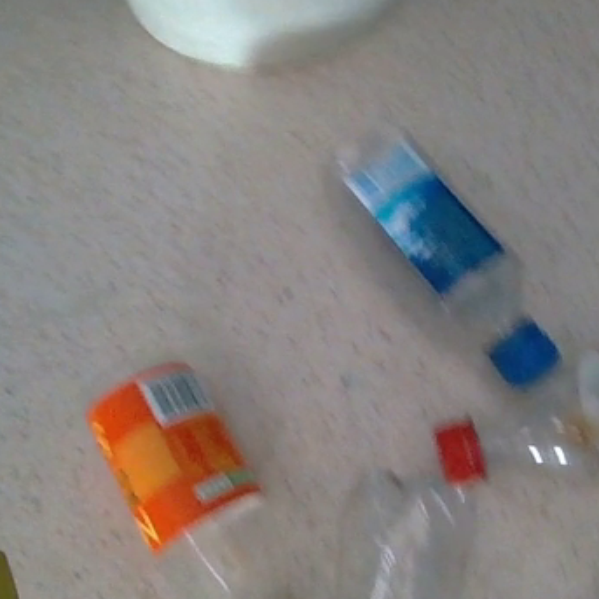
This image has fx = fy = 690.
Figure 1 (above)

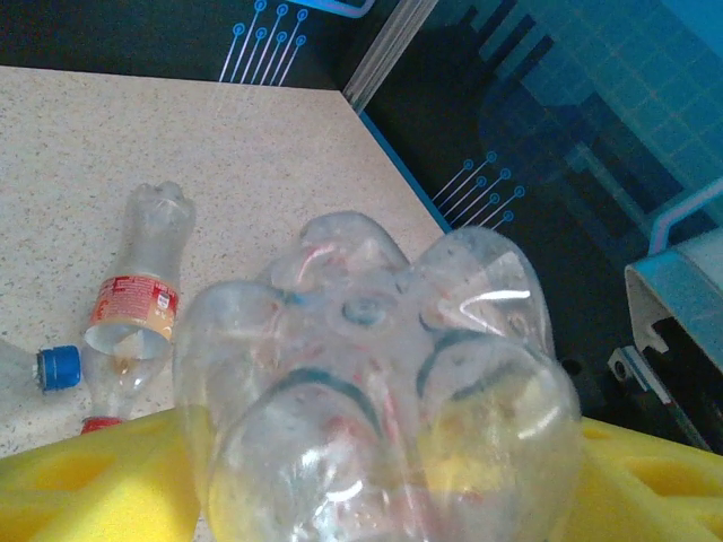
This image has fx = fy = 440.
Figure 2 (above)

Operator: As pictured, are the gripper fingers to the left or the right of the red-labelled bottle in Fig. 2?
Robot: Right.
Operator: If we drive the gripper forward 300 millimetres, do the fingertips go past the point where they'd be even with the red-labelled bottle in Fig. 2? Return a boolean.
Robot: True
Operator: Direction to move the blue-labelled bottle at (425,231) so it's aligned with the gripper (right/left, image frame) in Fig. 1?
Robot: Left.
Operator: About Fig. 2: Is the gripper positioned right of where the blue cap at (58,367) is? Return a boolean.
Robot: True
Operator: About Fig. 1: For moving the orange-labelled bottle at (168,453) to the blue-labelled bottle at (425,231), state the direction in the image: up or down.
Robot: Up.
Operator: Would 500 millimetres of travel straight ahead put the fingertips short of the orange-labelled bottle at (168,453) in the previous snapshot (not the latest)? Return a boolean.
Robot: False
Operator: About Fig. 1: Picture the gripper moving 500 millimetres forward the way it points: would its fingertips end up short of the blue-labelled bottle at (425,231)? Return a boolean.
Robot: False
